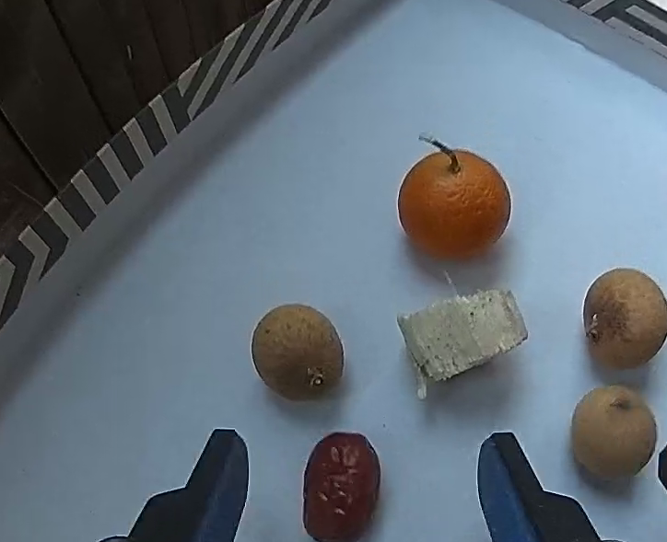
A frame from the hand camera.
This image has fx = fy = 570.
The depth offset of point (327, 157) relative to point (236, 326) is 26 millimeters.
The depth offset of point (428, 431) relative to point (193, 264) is -26 millimeters.
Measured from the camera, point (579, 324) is 162 millimeters away.
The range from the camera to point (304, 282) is 172 millimeters.
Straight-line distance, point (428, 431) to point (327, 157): 97 millimeters.
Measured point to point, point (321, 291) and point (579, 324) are 80 millimeters apart.
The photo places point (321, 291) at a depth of 171 millimeters.
